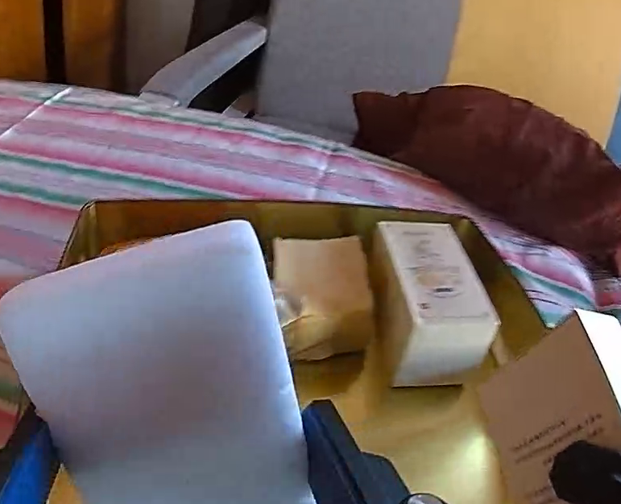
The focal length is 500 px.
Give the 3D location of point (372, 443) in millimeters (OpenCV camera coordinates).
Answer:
(37, 100, 250)

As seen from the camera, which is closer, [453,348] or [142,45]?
[453,348]

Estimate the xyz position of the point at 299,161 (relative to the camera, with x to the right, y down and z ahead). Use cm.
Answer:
(-0.9, -8.6, 47.2)

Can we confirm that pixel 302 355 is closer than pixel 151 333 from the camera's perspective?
No

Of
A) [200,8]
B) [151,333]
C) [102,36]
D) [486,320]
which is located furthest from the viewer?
[102,36]

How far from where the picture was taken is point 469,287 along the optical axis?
273mm

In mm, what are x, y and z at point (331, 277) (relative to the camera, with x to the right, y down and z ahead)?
(12, 14, 286)

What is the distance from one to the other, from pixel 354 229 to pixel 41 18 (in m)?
0.972

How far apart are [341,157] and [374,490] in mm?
433

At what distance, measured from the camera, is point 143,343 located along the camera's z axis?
8.9cm

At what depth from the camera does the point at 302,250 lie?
301mm

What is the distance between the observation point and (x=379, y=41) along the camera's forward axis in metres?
0.923

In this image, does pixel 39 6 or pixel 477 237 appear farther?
pixel 39 6

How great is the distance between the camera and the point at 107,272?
86 millimetres

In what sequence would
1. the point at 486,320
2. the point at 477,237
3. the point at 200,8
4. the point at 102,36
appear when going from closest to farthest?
1. the point at 486,320
2. the point at 477,237
3. the point at 200,8
4. the point at 102,36

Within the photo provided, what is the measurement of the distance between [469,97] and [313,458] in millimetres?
562

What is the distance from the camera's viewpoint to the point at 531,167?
1.428ft

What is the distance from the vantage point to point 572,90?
87.3 centimetres

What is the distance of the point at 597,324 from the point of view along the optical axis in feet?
0.485

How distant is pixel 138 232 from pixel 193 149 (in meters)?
0.180

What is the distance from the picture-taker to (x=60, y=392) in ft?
0.291

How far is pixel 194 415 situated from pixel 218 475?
0.018 metres

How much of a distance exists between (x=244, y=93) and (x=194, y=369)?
1.062 metres
